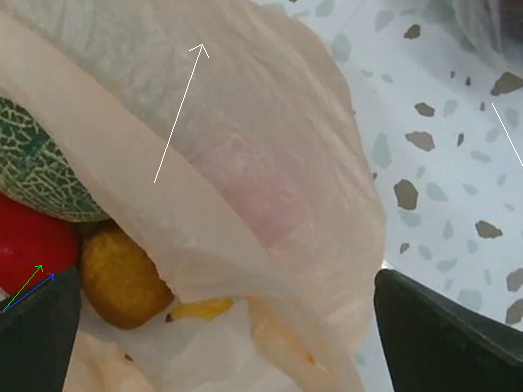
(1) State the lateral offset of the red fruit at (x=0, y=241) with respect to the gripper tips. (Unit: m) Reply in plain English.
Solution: 0.119 metres to the left to line up with the red fruit at (x=0, y=241).
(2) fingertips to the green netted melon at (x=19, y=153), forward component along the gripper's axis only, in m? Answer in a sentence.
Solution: The green netted melon at (x=19, y=153) is 0.086 metres ahead.
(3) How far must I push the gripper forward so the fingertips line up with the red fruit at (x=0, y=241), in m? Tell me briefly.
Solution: 0.080 metres along the approach axis.
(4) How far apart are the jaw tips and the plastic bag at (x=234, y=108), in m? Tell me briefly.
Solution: roughly 0.085 metres
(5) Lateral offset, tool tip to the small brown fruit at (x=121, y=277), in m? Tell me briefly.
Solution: Best guess: 0.062 metres to the left.
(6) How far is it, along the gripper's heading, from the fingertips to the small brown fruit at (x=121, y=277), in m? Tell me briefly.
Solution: 0.081 metres in the pointing direction.
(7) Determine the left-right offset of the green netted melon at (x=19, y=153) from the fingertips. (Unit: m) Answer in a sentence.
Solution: It's 0.093 metres to the left.
